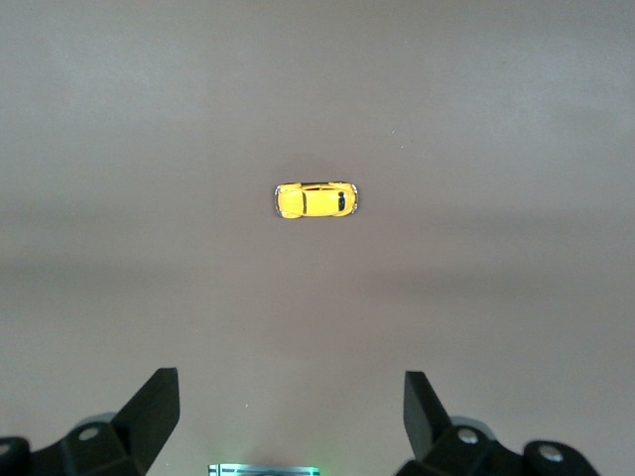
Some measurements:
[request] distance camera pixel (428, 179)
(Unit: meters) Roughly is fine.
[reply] around 0.54 m
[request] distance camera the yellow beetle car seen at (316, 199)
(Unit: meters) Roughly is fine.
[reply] around 0.51 m
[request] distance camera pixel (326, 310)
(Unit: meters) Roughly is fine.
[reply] around 0.59 m
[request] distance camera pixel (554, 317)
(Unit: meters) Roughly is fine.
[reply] around 0.60 m
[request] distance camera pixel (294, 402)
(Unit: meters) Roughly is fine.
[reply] around 0.64 m
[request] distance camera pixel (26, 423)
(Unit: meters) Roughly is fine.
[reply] around 0.65 m
